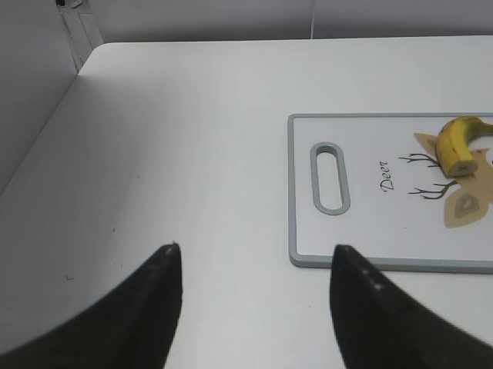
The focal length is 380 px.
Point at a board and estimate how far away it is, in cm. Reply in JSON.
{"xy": [413, 219], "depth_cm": 40.2}
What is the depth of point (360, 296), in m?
0.093
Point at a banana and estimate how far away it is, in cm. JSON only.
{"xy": [457, 161], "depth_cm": 41.6}
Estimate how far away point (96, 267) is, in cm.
39.4
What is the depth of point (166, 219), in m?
0.428
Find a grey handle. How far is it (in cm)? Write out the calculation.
Position in the image: (329, 147)
Endpoints: (312, 180), (346, 176)
Apparent size = √((346 − 312)² + (180 − 176)²) = 34 px
Real size ≈ 3.9 cm
Depth = focal length × real size ÷ apparent size = 380 × 3.9 ÷ 34 = 43.6 cm
